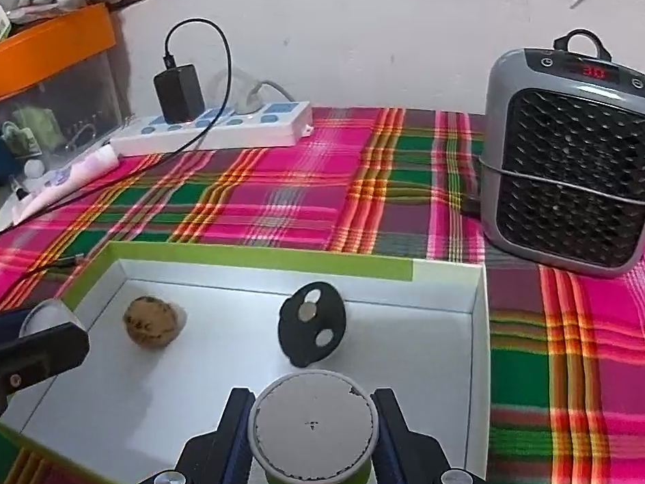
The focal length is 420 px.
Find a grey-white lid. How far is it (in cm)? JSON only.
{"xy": [311, 424], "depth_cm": 10.3}
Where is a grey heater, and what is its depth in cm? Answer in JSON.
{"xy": [577, 152], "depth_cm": 18.3}
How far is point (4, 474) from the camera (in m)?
0.181
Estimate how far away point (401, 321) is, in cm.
22.5
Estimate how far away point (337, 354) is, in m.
0.216
